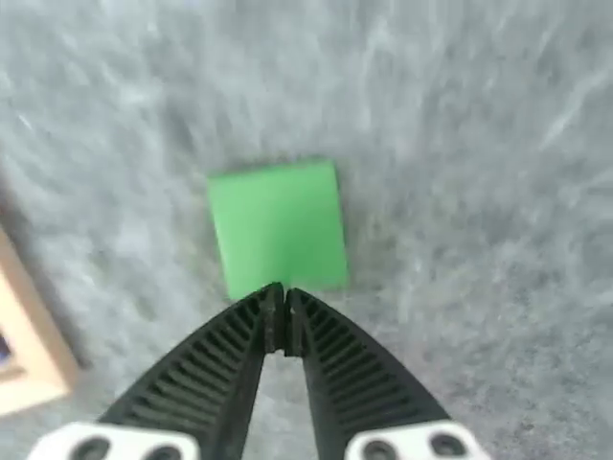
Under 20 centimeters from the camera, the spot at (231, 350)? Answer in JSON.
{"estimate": true}
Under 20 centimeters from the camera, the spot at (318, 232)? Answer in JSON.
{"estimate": true}
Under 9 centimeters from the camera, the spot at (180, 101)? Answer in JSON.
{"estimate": false}
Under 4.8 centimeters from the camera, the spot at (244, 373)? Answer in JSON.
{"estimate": false}
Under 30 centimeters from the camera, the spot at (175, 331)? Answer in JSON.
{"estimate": true}
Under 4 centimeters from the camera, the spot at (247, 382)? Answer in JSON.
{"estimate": false}
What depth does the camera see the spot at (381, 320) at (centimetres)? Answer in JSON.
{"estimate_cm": 14.4}
